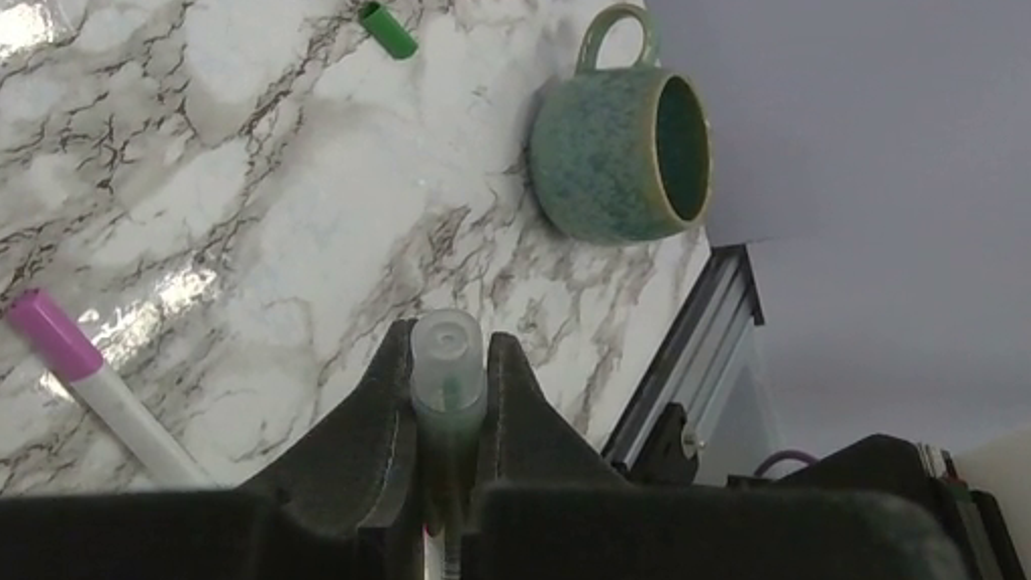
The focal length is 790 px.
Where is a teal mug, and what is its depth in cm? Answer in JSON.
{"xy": [617, 154], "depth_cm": 43.2}
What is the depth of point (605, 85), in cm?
45.1
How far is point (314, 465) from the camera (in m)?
0.08
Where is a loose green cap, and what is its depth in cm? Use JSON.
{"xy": [389, 27], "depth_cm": 37.3}
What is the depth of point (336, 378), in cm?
34.7
